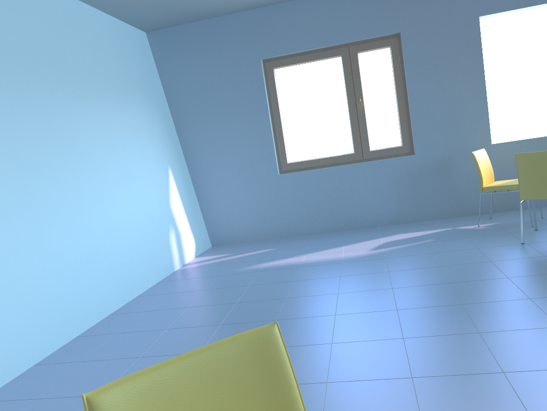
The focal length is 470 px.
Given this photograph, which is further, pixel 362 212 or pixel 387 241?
pixel 362 212

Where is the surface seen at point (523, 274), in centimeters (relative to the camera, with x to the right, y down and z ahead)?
(156, 43, 296)

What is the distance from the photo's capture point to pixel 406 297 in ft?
9.43

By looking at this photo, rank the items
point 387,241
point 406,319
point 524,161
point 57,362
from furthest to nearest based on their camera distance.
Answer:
point 387,241 > point 524,161 > point 57,362 > point 406,319

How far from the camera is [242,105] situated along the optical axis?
17.1 feet

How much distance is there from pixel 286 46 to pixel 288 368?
183 inches

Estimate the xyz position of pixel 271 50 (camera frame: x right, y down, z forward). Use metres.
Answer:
(-0.03, -1.66, 5.09)

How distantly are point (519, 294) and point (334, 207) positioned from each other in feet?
8.83

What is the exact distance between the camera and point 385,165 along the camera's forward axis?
5055 mm

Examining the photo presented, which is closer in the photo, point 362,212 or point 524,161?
point 524,161

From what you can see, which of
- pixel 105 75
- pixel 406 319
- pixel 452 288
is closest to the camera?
pixel 406 319

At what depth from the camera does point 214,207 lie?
545 cm

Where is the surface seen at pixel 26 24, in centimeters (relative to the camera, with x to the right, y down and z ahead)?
(-169, -124, 325)

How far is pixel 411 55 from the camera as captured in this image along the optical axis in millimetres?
4849

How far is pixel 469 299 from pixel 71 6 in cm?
372

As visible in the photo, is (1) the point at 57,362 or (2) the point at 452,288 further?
(2) the point at 452,288

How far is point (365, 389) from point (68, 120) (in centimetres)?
275

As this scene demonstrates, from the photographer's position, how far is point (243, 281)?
3803mm

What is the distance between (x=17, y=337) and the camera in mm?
2642

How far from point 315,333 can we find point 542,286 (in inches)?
53.2

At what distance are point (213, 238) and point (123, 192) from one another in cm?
176

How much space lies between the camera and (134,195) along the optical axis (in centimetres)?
407

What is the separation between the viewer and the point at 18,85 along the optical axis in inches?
118
